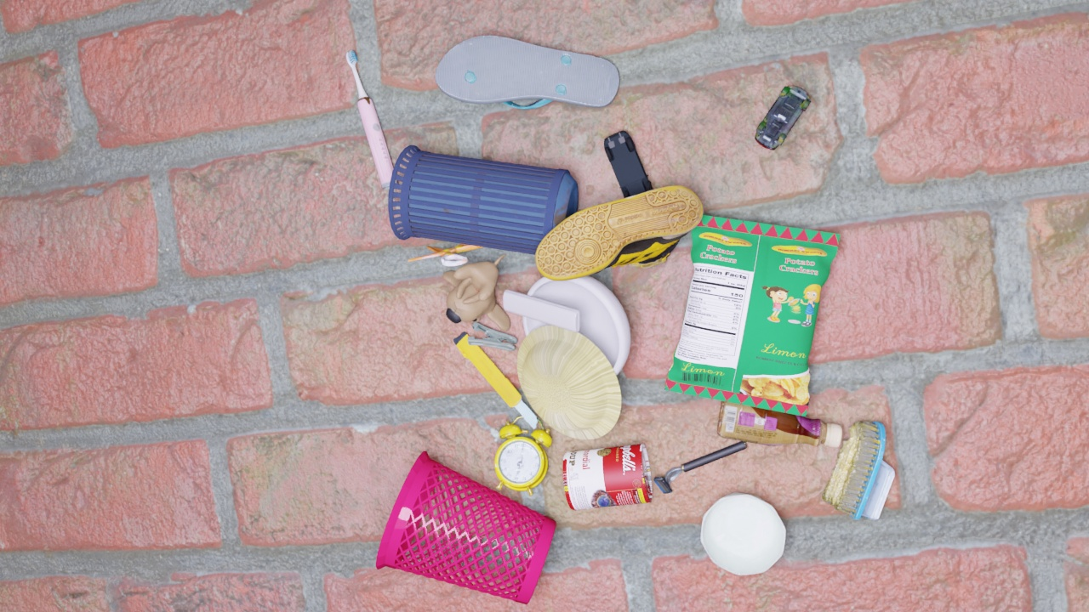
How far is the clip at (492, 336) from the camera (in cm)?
119.9
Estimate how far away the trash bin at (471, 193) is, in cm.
113.2
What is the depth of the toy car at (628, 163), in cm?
113.1
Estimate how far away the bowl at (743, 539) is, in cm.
112.3
